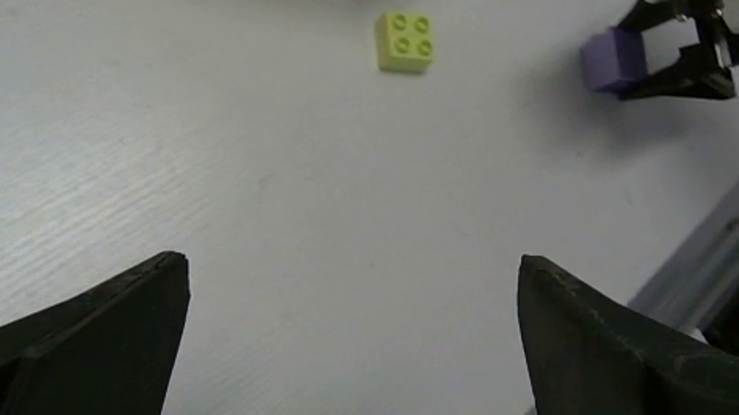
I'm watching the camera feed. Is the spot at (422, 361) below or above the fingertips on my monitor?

below

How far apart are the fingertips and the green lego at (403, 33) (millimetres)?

272

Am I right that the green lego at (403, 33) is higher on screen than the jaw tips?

yes

